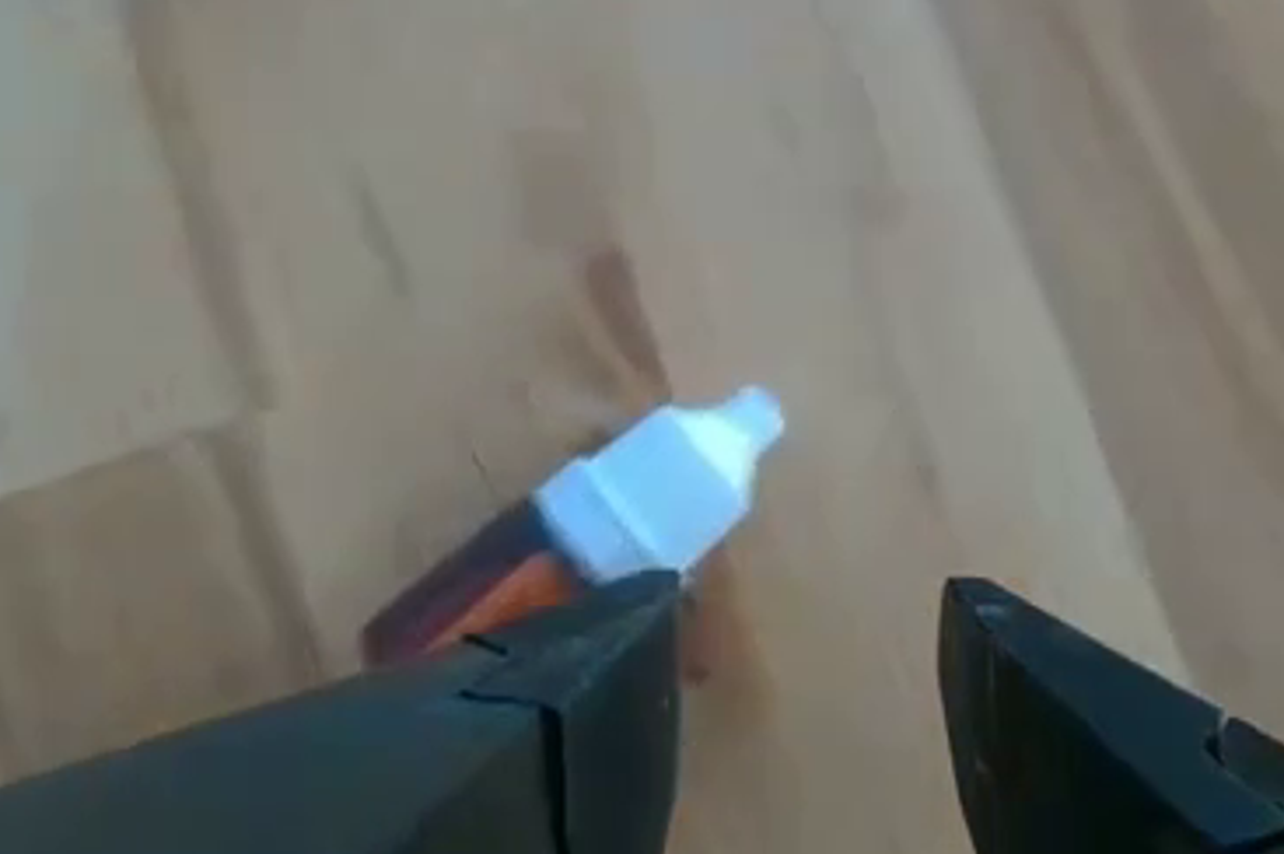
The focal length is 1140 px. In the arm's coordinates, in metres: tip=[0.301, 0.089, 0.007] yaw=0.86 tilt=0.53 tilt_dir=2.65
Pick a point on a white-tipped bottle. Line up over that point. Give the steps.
White-tipped bottle: pixel (638, 509)
Where the gripper would land: (832, 619)
Offset right in the image ~ -0.019 m
Offset up in the image ~ 0.011 m
Image right, in the arm's axes = (cos(yaw), sin(yaw)) = (cos(0.86), sin(0.86)) = (0.652, 0.758)
Image up, in the arm's axes = (-sin(yaw), cos(yaw)) = (-0.758, 0.652)
Move = offset right * image right + offset up * image up = -0.019 * (0.652, 0.758) + 0.011 * (-0.758, 0.652) = (-0.021, -0.007) m
Goal = tip + move = (0.301, 0.089) + (-0.021, -0.007) = (0.280, 0.082) m
Length of the move = sqrt((-0.021)**2 + (-0.007)**2) = 0.022 m
Lined up before the move (within 0.02 m)? 0.022 >= 0.02, so no
